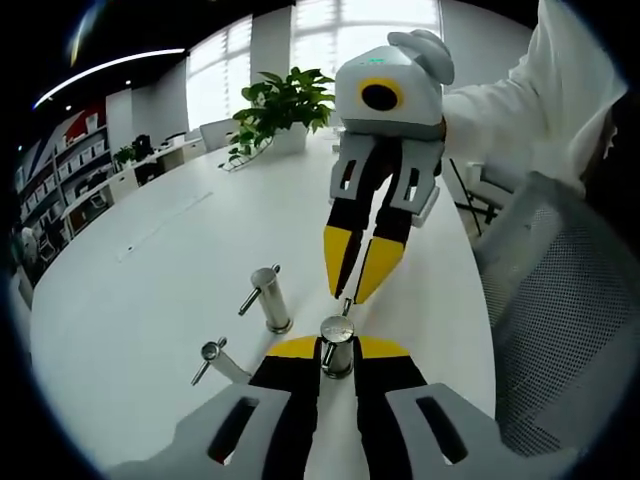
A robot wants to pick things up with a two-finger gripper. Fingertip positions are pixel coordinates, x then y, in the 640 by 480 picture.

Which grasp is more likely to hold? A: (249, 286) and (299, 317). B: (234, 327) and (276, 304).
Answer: A

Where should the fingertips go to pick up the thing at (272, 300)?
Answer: [[248, 287], [294, 322]]

